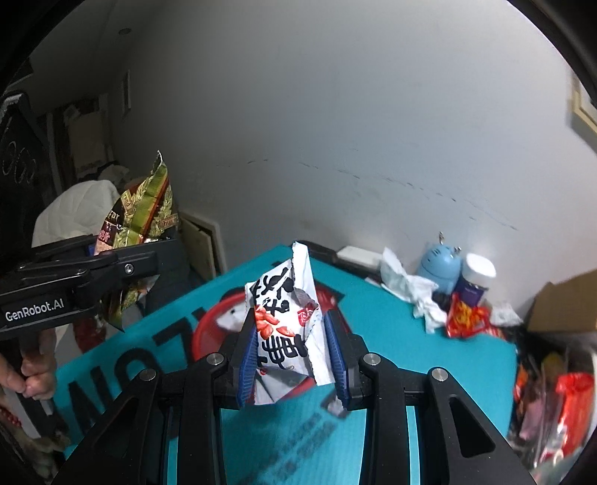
<question>Find the difference in distance from the camera, the point at (305,232) versus the point at (402,310).</question>
<answer>25.4 centimeters.</answer>
<question>Which of the two, the point at (445,122) or the point at (433,232), is further from the camera?</question>
<answer>The point at (433,232).</answer>
<question>quick q: the point at (451,291) under 15 centimeters from the cam? Yes or no?</question>
<answer>No.</answer>
